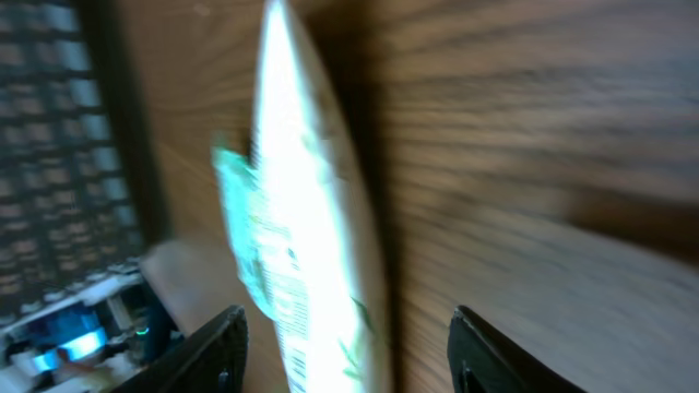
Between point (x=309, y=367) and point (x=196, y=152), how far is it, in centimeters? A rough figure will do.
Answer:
Roughly 23 centimeters in a straight line.
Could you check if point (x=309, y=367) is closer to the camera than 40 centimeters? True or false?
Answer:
true
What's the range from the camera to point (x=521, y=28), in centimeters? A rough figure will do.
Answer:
Approximately 10 centimeters.
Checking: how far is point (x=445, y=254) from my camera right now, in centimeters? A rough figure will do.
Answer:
Roughly 14 centimeters from the viewpoint.
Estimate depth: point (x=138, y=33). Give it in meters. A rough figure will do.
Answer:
It's about 0.35 meters away.
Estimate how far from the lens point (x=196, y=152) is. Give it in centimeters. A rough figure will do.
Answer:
I'd say 32 centimeters.
